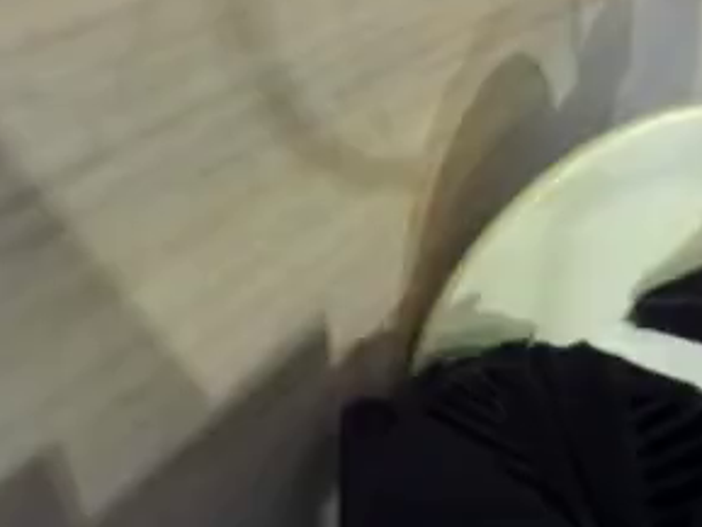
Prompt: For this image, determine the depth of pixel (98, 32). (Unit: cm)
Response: 9 cm, roughly.

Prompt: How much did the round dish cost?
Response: The photo can't show how much it cost, so I can't tell.

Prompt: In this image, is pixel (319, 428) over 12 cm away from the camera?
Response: Yep

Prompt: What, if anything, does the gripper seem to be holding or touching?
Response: The gripper seems to be at the plate, overlapping it in the view, but whether it's gripping it isn't clear.

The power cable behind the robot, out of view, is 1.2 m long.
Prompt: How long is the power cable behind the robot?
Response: The power cable is 1.2 m long.

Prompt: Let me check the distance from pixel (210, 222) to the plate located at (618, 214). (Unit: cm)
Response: Roughly 11 cm in a straight line.

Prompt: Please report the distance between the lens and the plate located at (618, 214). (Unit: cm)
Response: The plate located at (618, 214) sits about 20 cm away.

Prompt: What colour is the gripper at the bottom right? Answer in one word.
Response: Black

